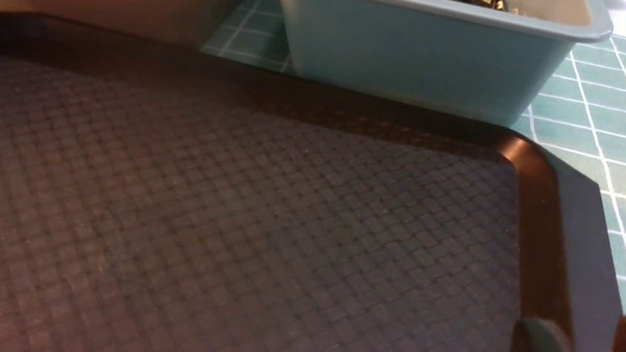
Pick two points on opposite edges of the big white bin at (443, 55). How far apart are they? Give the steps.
True size ≈ 18.9 cm
Opposite edges: (289, 46), (573, 46)
Apparent size = 573 - 289 = 284 px
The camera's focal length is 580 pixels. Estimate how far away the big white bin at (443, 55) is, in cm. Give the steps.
Depth = focal length * true size / apparent size = 580 * 18.9 / 284 = 38.6 cm
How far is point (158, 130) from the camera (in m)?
0.360
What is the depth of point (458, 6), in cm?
35.5
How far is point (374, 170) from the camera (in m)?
0.365
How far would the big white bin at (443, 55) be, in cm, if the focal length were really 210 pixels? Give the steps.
Depth = focal length * true size / apparent size = 210 * 18.9 / 284 = 14.0 cm
